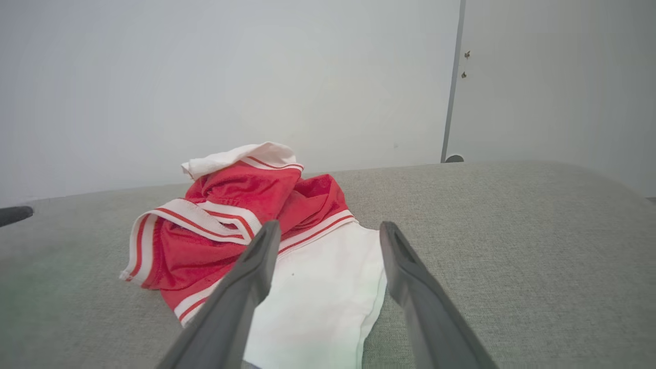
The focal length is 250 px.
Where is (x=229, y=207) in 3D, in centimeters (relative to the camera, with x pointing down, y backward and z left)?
(2.0, -20.8, 8.0)

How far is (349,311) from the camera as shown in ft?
0.571

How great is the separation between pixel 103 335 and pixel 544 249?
0.352 metres

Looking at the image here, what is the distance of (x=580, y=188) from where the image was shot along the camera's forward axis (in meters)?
0.269

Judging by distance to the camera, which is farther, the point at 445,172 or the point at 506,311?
the point at 445,172

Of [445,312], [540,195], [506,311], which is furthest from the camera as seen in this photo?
[540,195]

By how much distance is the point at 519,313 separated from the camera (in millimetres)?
163

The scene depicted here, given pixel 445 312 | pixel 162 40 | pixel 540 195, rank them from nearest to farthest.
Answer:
pixel 445 312 < pixel 540 195 < pixel 162 40

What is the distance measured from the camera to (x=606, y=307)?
0.518 feet

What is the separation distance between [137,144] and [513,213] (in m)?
0.652

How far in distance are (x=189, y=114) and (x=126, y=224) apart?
255mm

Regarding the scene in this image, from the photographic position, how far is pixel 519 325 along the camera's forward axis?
15.8cm

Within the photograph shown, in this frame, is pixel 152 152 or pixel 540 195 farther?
pixel 152 152

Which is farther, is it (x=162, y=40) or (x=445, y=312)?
(x=162, y=40)

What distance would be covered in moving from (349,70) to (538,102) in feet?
1.274

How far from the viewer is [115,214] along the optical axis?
0.347 m

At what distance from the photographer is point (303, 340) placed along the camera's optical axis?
161mm

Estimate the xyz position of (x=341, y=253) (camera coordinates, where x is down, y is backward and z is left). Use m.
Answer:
(0.060, -0.216, -0.012)

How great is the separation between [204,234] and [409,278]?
0.169 metres

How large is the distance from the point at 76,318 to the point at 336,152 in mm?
433

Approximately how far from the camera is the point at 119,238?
0.290 meters

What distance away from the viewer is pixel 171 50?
436 millimetres

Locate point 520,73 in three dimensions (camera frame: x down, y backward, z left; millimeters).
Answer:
(-211, -472, -368)
